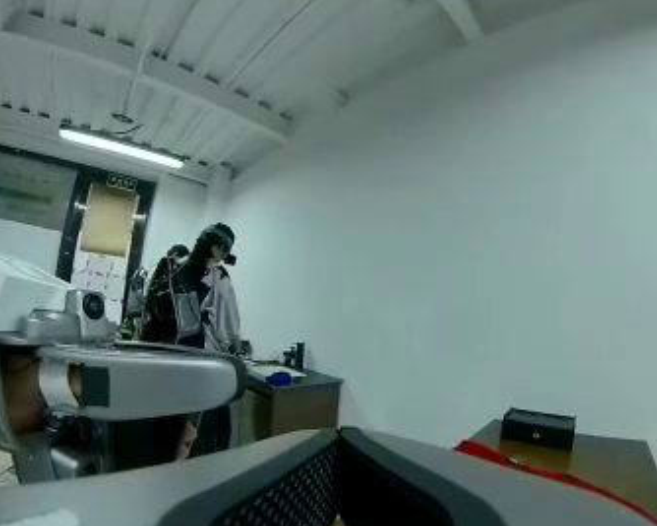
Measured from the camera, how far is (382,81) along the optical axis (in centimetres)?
189.8

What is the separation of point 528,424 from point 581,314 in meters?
0.448

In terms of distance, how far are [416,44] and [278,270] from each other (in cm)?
191.2

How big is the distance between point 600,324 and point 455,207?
799 millimetres

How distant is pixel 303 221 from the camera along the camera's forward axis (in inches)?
88.66

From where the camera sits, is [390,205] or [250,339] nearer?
[390,205]

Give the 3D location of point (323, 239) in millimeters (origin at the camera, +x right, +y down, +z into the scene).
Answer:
(-34, -163, 2035)

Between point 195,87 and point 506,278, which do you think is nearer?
point 506,278

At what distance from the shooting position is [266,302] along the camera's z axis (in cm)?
246.6

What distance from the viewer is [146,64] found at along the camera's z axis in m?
1.864

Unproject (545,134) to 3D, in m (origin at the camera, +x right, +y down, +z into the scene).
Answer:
(0.918, -0.568, 1.053)

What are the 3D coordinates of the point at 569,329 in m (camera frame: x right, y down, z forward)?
(0.880, 0.230, 0.878)

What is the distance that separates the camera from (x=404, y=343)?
4.621 ft

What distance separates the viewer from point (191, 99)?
2.160 m

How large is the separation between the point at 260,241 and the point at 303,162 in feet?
2.698

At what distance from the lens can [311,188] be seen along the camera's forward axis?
7.407 feet

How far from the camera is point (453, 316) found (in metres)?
1.246

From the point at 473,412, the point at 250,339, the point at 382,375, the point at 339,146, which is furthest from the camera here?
the point at 250,339

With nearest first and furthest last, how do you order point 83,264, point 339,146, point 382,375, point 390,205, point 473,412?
point 473,412
point 382,375
point 390,205
point 339,146
point 83,264

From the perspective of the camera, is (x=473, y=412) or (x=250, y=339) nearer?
(x=473, y=412)

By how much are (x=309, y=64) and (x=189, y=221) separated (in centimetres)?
261.7

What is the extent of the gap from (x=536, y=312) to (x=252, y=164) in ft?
10.187

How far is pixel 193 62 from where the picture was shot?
6.540 feet
